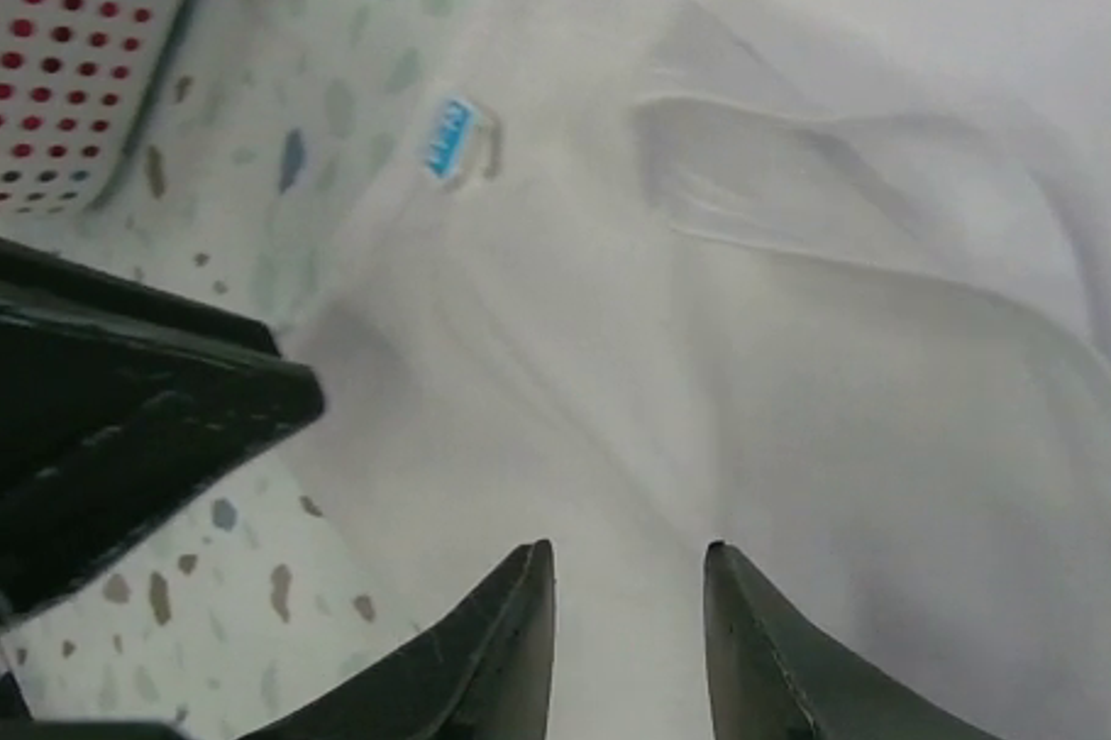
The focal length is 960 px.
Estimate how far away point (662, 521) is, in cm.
22.8
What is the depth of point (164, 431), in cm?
19.8
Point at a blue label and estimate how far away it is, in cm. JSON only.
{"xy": [455, 120], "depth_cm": 26.2}
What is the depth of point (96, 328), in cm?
18.1
